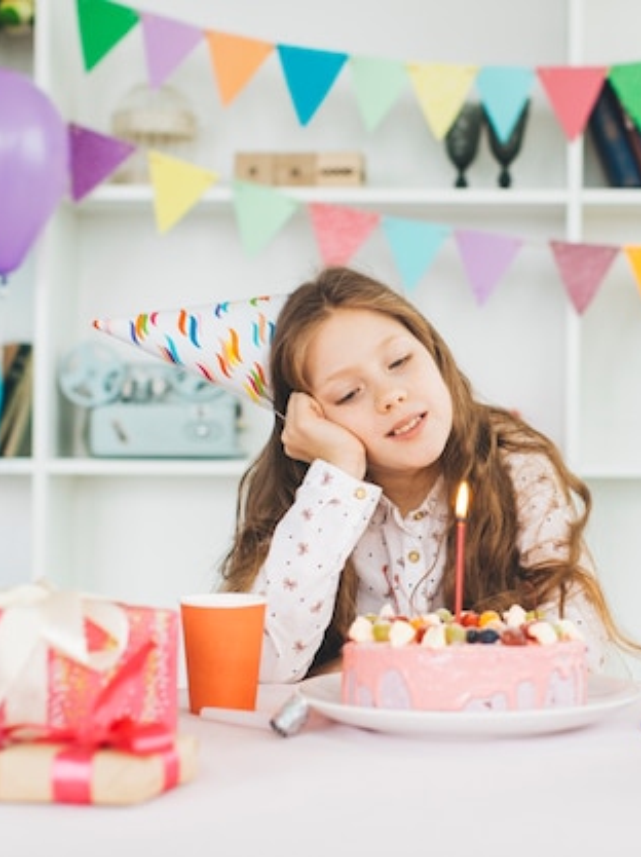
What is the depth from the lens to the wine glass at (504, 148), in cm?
286.5
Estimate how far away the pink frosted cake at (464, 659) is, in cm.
99.2
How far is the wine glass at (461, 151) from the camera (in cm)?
287.1
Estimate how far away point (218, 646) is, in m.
1.117
